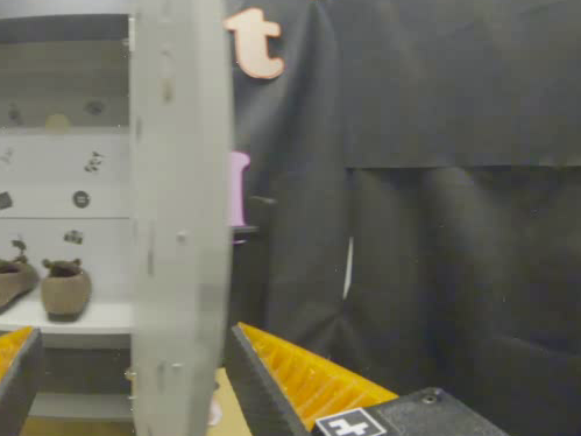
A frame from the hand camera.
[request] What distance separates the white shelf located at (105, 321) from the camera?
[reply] That's 528 mm.
